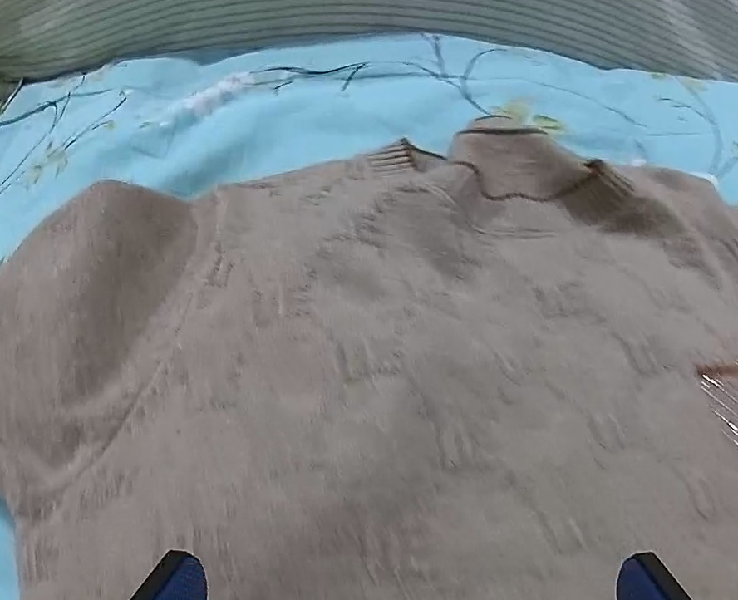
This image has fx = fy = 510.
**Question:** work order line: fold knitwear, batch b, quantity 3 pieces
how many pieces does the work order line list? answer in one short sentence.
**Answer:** it lists 3 pieces.

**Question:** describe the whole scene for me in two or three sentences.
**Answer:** a fuzzy knit top is spread out over patterned fabric, with its collar toward the top of the view. striped material runs along the far edge, and something with a reddish-brown edge and shiny streaks pokes in from the right. the tips of a gripper show at the bottom.

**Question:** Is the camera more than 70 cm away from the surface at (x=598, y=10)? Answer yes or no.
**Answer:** no

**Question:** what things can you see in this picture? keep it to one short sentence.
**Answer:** a brownish knit sweater, a light blue sheet with a branch print, some striped greenish-grey fabric and two dark gripper tips.

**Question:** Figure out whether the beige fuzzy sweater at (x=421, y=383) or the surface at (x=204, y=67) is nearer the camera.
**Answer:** beige fuzzy sweater at (x=421, y=383)

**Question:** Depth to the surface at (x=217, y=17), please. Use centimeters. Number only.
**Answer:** 42.3

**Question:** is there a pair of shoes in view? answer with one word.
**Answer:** no

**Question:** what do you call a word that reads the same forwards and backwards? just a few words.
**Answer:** a palindrome

